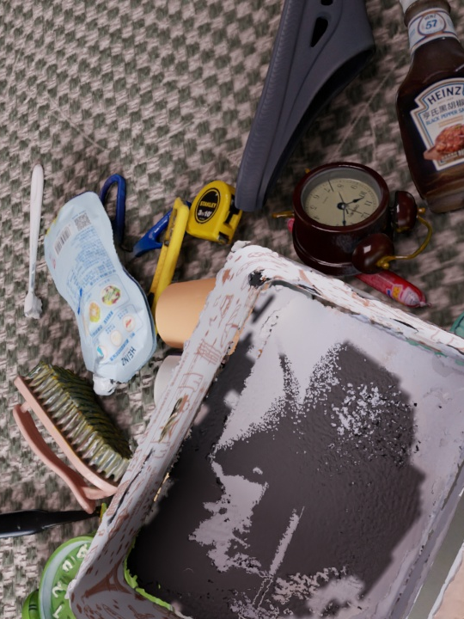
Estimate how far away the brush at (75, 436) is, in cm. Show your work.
Edges: (30, 371), (113, 494)
Real span parallel to the image plane ≈ 13.9 cm
Span in the image = sqrt((113 - 30)^2 + (494 - 371)^2) = 148 px
Focal length ≈ 790 px
Depth = focal length * real span / span in the image = 790 * 13.9 / 148 = 74.2 cm
